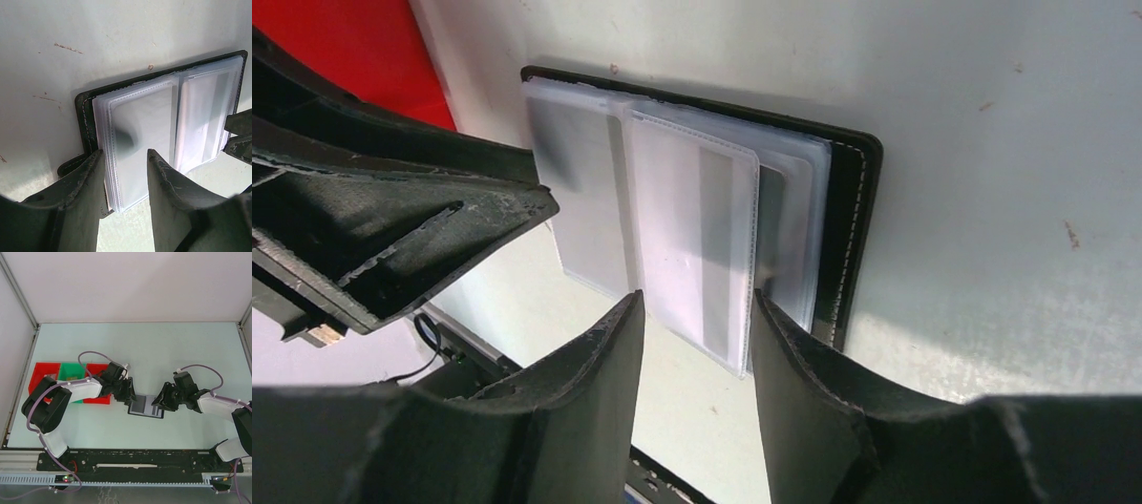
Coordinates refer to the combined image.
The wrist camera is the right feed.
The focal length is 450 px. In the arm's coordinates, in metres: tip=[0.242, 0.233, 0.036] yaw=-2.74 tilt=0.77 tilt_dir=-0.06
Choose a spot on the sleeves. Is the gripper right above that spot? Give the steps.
Sleeves: at (715, 242)
Spot straight below the gripper: (723, 283)
Gap right in the picture ≈ -0.003 m
Gap up in the picture ≈ 0.015 m
Picture right, in the arm's axes = (cos(yaw), sin(yaw)) = (cos(-2.74), sin(-2.74)) = (-0.920, -0.391)
Picture up, in the arm's axes = (-sin(yaw), cos(yaw)) = (0.391, -0.920)
Move = gap right · picture right + gap up · picture up = -0.003 · (-0.920, -0.391) + 0.015 · (0.391, -0.920) = (0.009, -0.013) m
New position = tip + move = (0.242, 0.233) + (0.009, -0.013) = (0.251, 0.220) m
Distance to move = √(0.009² + (-0.013)²) = 0.016 m
Lined up (within 0.02 m)? 0.016 < 0.02, so yes
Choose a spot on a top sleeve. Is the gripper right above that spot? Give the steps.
Top sleeve: at (693, 225)
Spot straight below the gripper: (723, 283)
Gap right in the picture ≈ -0.013 m
Gap up in the picture ≈ 0.018 m
Picture right, in the arm's axes = (cos(yaw), sin(yaw)) = (cos(-2.74), sin(-2.74)) = (-0.920, -0.391)
Picture up, in the arm's axes = (-sin(yaw), cos(yaw)) = (0.391, -0.920)
Move = gap right · picture right + gap up · picture up = -0.013 · (-0.920, -0.391) + 0.018 · (0.391, -0.920) = (0.019, -0.011) m
New position = tip + move = (0.242, 0.233) + (0.019, -0.011) = (0.261, 0.222) m
Distance to move = √(0.019² + (-0.011)²) = 0.022 m
Lined up (within 0.02 m)? 0.022 ≥ 0.02, so no
